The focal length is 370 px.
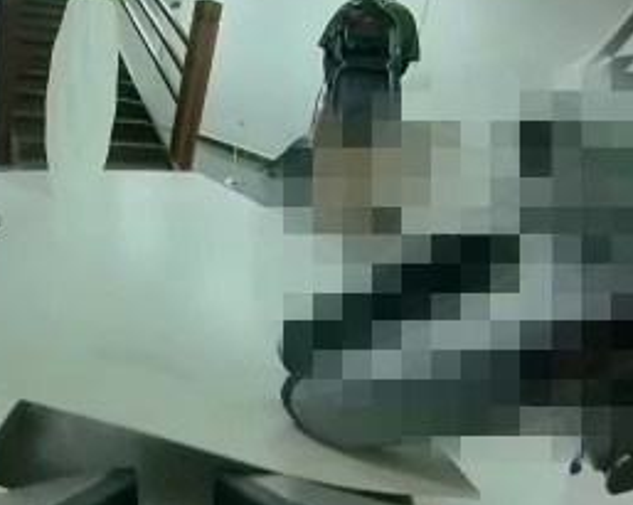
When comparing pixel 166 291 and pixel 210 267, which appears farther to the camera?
pixel 210 267

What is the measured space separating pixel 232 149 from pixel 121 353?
13.285ft

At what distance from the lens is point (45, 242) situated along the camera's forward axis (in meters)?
0.244

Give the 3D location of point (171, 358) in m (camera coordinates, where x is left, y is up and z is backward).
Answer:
(0.077, -0.059, -0.188)

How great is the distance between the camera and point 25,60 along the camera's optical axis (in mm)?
2201

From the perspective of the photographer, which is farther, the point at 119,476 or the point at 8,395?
the point at 8,395

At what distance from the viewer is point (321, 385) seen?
10.3 cm

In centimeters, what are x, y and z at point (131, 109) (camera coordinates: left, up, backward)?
(143.8, 123.5, -273.4)

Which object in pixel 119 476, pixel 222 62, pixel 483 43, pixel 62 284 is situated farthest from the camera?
pixel 222 62

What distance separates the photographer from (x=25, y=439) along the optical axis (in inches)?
4.15

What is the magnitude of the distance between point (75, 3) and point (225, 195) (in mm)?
323

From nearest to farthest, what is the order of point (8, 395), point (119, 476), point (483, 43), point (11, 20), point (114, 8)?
1. point (119, 476)
2. point (8, 395)
3. point (114, 8)
4. point (11, 20)
5. point (483, 43)

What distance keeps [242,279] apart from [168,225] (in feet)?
0.388

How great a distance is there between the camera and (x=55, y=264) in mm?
224

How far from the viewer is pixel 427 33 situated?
280.2 cm

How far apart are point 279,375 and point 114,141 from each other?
2782mm

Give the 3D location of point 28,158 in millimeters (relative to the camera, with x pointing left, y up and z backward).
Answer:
(1765, 662, -1860)

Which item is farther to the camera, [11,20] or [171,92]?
[171,92]

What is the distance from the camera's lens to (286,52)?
346.2 cm

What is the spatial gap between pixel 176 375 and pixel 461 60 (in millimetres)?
3129

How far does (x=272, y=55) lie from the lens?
3.547 metres

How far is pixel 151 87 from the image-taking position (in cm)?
291.5

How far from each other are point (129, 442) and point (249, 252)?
25.4 centimetres
